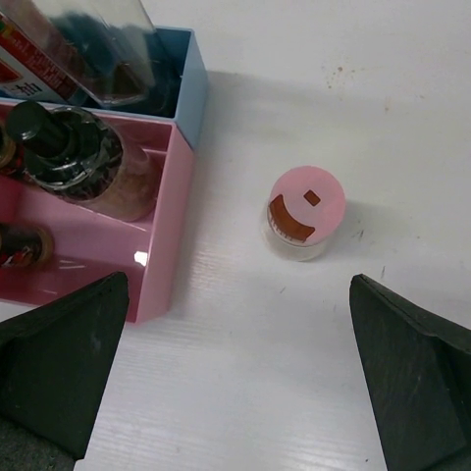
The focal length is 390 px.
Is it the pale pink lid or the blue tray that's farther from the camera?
Farther: the blue tray
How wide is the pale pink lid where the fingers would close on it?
4.5 cm or so.
